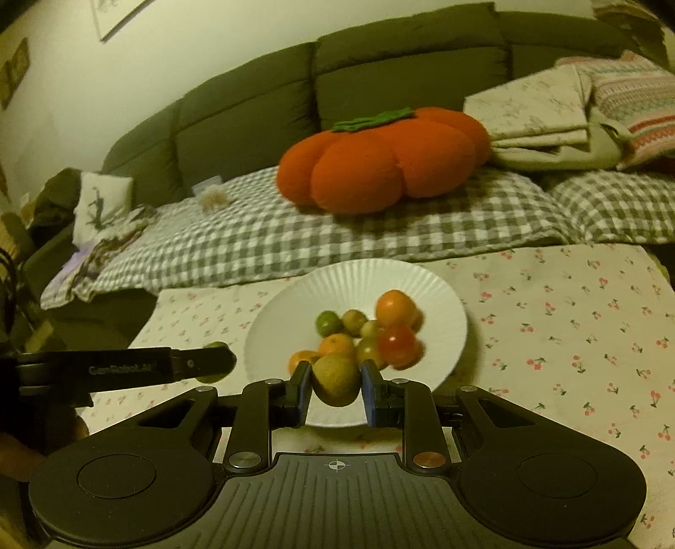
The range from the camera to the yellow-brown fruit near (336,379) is 4.5 in.
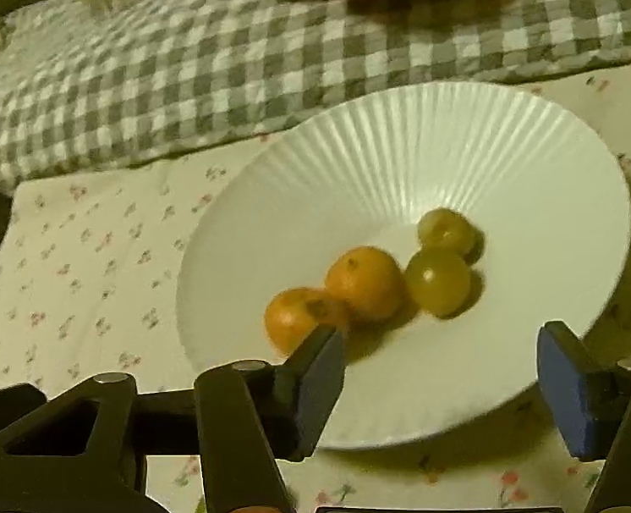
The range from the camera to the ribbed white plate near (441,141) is 12.8 in.
